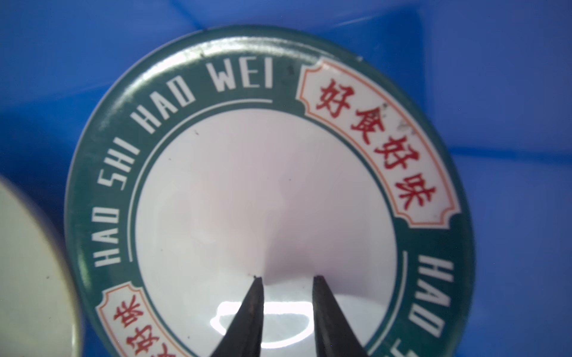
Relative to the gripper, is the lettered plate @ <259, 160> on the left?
Yes.
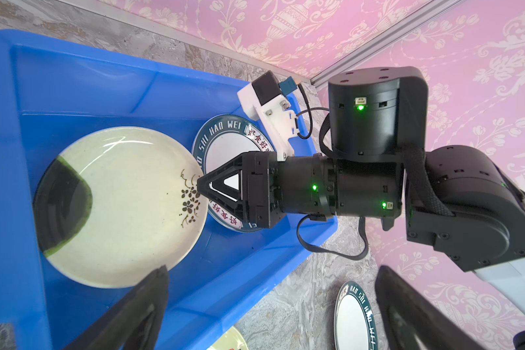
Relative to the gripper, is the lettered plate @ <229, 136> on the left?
Yes.
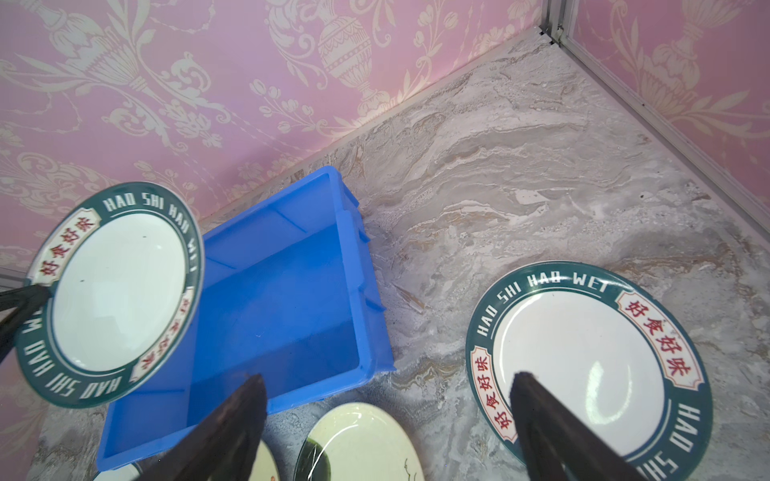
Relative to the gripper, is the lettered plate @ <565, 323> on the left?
No.
